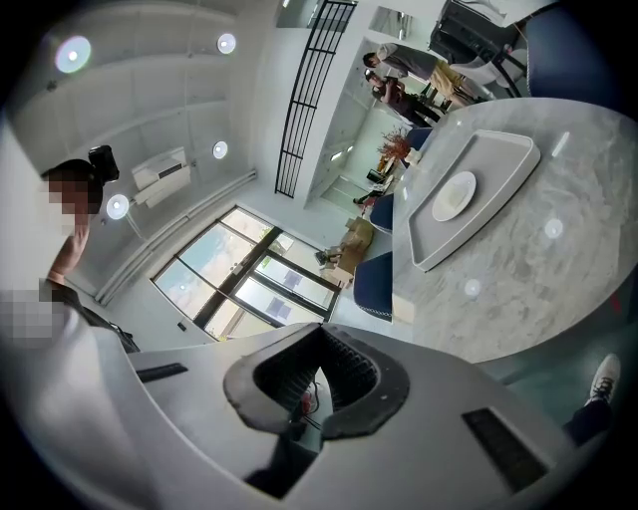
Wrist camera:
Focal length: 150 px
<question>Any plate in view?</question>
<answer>yes</answer>
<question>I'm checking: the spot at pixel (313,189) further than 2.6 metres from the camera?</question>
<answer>yes</answer>
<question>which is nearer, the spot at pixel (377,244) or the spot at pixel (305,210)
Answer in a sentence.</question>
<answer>The spot at pixel (377,244) is in front.</answer>
